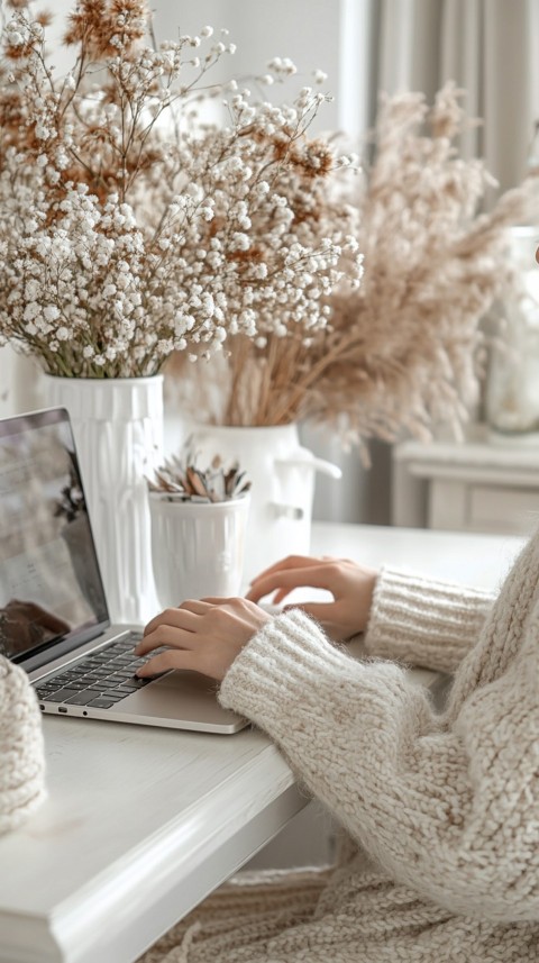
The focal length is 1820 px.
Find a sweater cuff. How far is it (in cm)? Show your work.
Location: (283, 671)
Opposite edges: (228, 708), (326, 637)
Span in pixels = sqrt((326 - 228)**2 + (708 - 637)**2) = 121 px
Real span ~ 9.8 cm
Distance from the camera = focal length * real span / span in pixels = 1820 * 9.8 / 121 = 147.4 cm
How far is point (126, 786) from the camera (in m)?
1.36
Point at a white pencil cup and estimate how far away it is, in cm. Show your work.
Location: (198, 547)
Opposite edges: (180, 603), (210, 502)
Span in pixels = sqrt((210 - 180)**2 + (603 - 502)**2) = 105 px
Real span ~ 10.2 cm
Distance from the camera = focal length * real span / span in pixels = 1820 * 10.2 / 105 = 176.8 cm
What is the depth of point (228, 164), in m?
1.65
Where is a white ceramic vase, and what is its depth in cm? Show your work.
Location: (118, 479)
Opposite edges: (104, 380), (134, 620)
Span in pixels = sqrt((134 - 104)**2 + (620 - 380)**2) = 242 px
Real span ~ 23.7 cm
Distance from the camera = focal length * real span / span in pixels = 1820 * 23.7 / 242 = 178.2 cm
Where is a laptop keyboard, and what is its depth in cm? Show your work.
Location: (98, 677)
Opposite edges: (40, 699), (163, 650)
Span in pixels = sqrt((163 - 40)**2 + (699 - 650)**2) = 132 px
Real span ~ 11.3 cm
Distance from the camera = focal length * real span / span in pixels = 1820 * 11.3 / 132 = 155.8 cm
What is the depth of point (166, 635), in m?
1.55
